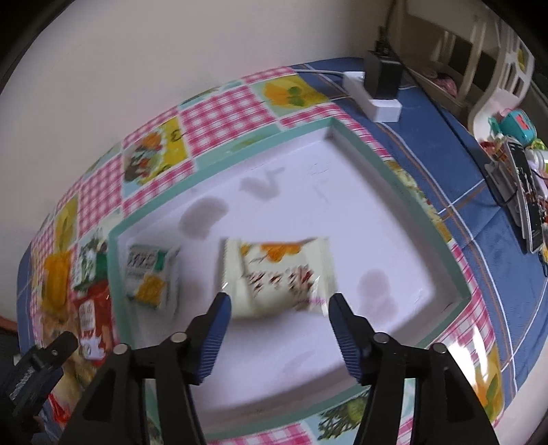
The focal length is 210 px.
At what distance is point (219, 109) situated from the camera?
0.267m

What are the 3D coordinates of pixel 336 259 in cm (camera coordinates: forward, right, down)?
(16.9, 4.8, 1.6)

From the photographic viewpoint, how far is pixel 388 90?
0.191 meters

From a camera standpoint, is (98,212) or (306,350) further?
(98,212)

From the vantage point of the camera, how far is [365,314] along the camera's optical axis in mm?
149

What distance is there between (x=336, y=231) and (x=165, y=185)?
0.208 metres

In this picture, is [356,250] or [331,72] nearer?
[356,250]

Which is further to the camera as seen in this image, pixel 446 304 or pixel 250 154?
pixel 250 154

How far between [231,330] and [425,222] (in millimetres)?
187

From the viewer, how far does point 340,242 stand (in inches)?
6.83

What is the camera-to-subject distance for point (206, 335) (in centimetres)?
7.8

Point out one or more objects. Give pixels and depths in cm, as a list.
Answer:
- white tray (360, 205): 18.3 cm

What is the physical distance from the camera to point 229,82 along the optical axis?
291 mm

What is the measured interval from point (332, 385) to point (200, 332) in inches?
4.68

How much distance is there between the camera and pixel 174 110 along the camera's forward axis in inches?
11.01

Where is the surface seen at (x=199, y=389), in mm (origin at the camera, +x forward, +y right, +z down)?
(142, -69, 130)

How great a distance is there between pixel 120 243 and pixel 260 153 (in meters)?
0.188

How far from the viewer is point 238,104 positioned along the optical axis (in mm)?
268
